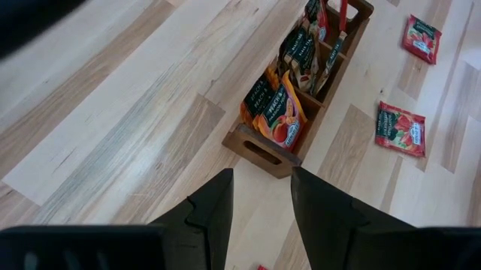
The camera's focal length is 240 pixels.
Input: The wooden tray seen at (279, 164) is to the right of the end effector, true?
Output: Yes
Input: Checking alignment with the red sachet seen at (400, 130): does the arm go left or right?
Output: Right
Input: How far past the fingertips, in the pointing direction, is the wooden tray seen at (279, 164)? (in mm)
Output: 123 mm
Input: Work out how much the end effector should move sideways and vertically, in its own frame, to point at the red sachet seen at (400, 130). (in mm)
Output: 207 mm right; 50 mm down
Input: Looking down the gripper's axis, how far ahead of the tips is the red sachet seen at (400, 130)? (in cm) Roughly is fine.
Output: 22 cm
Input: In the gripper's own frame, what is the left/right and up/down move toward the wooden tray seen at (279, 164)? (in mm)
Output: 27 mm right; 53 mm down
